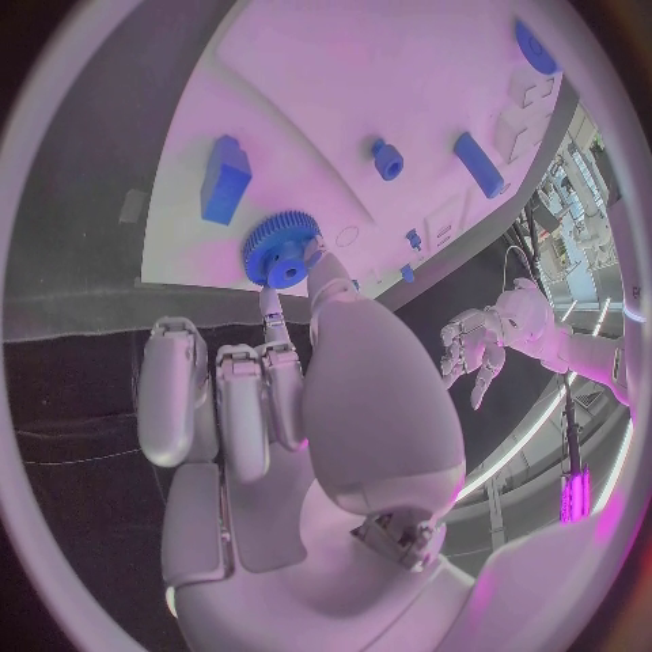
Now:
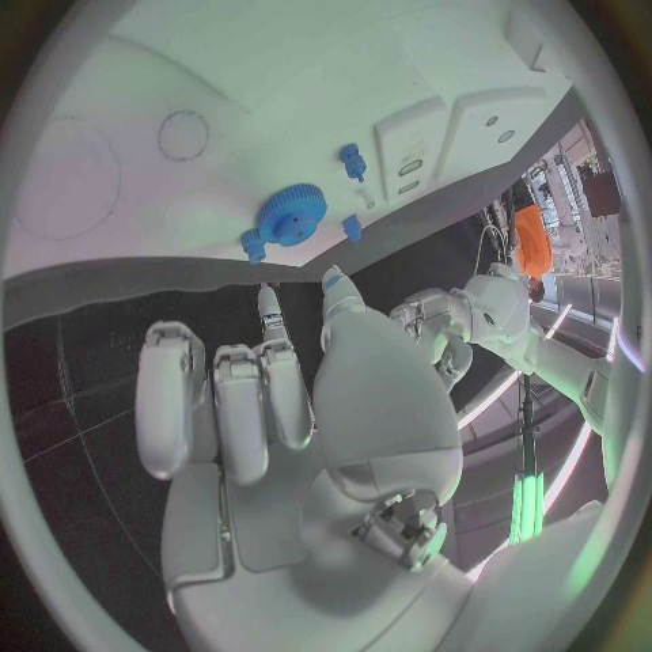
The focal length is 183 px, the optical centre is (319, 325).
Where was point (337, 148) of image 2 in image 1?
[405, 232]
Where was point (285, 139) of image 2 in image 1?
[383, 233]
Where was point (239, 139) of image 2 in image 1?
[365, 236]
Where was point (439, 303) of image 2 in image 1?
[475, 319]
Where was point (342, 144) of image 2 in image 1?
[408, 229]
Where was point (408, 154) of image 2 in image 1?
[442, 225]
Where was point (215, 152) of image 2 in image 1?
[353, 242]
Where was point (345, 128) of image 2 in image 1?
[410, 222]
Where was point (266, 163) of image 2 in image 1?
[371, 245]
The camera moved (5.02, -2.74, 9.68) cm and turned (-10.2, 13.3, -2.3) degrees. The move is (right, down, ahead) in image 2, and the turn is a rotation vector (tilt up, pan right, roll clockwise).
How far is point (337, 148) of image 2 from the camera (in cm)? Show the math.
Match in image 1: (405, 232)
Lens distortion: too large to triangulate
Depth by eye: about 10.2 cm
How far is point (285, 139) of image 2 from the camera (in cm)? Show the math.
Match in image 1: (383, 233)
Lens distortion: too large to triangulate
Depth by eye: about 8.1 cm
